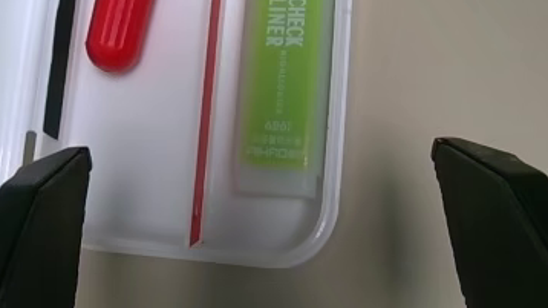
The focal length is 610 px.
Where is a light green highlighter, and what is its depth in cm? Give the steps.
Location: (282, 120)
Opposite edges: (247, 3), (333, 9)
Apparent size = sqrt((333 - 247)^2 + (9 - 3)^2) = 86 px
Actual size ≈ 2.4 cm
Depth = focal length * actual size / apparent size = 610 * 2.4 / 86 = 17.0 cm
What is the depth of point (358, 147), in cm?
16.9
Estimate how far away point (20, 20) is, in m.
0.179
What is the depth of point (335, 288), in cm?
16.3
